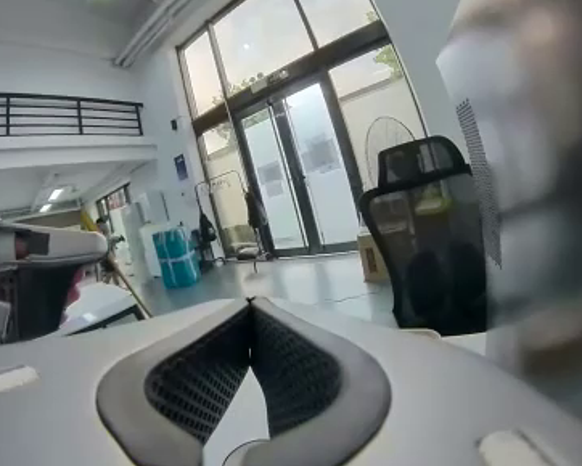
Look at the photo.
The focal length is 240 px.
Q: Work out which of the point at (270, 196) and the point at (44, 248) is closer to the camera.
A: The point at (44, 248)
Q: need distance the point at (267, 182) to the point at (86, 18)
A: 5.22 m
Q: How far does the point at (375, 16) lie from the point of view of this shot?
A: 2.25 m
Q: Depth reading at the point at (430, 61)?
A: 2.05 m
